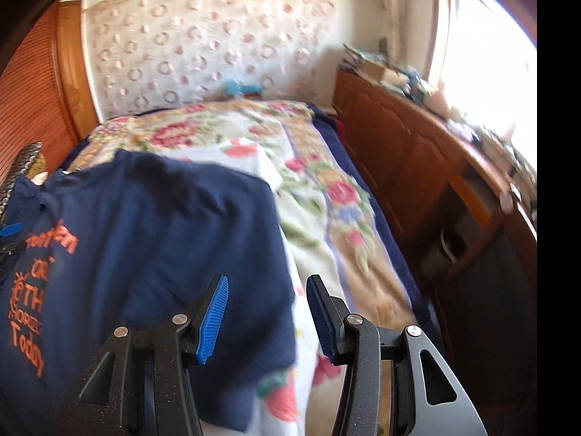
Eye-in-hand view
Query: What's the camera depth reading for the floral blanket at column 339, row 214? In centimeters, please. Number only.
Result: 55.8
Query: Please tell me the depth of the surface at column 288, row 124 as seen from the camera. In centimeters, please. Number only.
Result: 93.3
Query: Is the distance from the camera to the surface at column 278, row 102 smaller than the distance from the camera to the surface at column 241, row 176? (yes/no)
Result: no
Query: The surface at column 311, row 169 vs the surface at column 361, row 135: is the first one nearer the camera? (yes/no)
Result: yes
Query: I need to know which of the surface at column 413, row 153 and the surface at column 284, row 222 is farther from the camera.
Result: surface at column 413, row 153
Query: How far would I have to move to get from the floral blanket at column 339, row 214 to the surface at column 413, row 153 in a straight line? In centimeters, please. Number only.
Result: 68.0
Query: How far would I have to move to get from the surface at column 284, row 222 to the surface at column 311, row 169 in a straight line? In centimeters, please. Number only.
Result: 28.2
